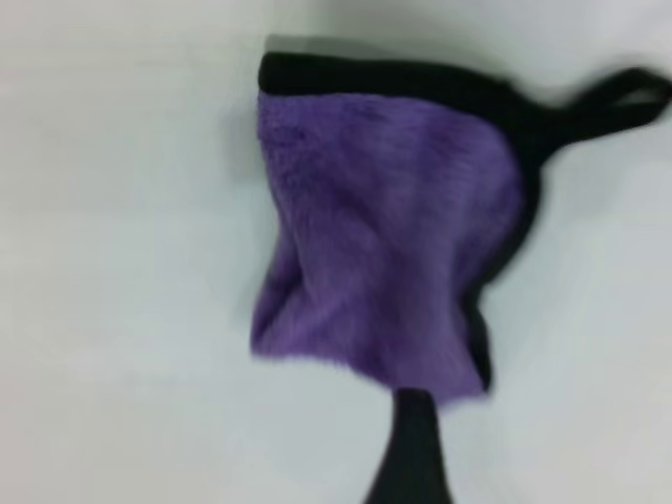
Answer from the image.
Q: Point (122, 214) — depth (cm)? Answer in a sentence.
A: Seen from the camera, point (122, 214) lies at a depth of 22.2 centimetres.
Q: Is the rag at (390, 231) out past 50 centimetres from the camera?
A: No.
